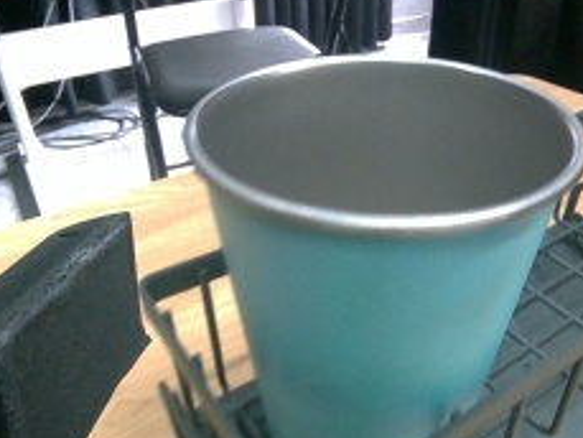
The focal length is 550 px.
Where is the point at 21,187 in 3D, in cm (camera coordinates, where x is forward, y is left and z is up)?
(165.2, 78.5, 9.2)

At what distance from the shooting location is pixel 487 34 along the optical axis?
1.395 m

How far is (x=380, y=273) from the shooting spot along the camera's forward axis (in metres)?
0.107

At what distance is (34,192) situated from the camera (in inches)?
63.46

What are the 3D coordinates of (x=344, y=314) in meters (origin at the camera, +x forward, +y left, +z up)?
(0.114, -0.011, -0.020)

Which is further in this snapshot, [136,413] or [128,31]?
[128,31]

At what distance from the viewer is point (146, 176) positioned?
5.432 feet

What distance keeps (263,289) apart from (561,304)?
6.93 inches

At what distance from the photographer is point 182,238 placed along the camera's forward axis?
362 millimetres

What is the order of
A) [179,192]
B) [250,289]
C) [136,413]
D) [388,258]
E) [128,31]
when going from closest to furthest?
[388,258] < [250,289] < [136,413] < [179,192] < [128,31]

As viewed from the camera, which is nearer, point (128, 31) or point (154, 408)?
point (154, 408)

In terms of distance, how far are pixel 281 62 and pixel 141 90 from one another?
283 millimetres

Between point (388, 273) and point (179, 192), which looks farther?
point (179, 192)

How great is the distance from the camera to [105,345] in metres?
0.082

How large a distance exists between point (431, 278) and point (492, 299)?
0.071 feet

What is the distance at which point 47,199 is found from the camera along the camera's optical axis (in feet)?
5.154

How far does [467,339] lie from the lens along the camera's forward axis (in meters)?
0.123

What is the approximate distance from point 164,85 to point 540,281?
0.928 meters

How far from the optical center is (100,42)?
165.0 centimetres

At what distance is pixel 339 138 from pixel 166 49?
3.795 ft

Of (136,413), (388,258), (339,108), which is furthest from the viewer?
(136,413)

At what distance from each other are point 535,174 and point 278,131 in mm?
68

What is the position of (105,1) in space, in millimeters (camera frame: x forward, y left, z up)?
(1838, 603, 709)
